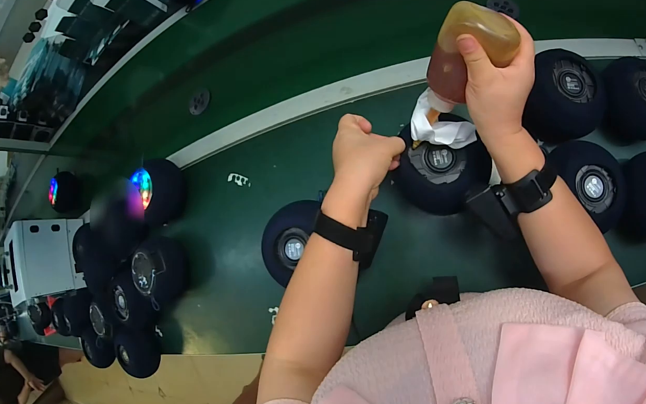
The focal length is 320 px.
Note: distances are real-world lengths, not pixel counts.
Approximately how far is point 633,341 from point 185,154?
741mm

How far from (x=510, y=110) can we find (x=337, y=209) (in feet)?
0.63

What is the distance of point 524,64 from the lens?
23.1cm

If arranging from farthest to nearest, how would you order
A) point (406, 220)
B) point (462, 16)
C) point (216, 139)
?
point (216, 139)
point (406, 220)
point (462, 16)

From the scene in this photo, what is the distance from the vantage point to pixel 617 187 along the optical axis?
0.940ft

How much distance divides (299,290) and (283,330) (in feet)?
0.14

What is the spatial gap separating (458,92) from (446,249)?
258 millimetres

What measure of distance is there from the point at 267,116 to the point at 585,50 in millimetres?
565

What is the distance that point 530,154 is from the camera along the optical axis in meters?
0.26

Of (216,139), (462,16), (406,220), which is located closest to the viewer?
(462,16)

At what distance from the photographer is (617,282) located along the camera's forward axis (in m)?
0.20

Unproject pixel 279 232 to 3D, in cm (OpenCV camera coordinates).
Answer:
(-6.2, 4.2, 45.0)

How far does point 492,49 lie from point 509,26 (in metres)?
0.03

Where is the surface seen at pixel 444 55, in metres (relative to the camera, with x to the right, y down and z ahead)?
(0.103, -0.136, 0.254)

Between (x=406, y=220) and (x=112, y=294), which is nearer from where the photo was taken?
(x=406, y=220)

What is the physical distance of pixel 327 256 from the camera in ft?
1.01

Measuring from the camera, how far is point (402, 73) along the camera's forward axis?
474mm

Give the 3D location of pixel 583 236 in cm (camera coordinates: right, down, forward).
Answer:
(25.8, 2.7, 24.2)

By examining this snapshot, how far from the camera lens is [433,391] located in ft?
0.56

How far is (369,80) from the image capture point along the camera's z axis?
0.49 metres

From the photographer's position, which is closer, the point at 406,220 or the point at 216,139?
the point at 406,220

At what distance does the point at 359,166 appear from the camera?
329mm

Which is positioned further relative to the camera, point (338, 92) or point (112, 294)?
point (112, 294)
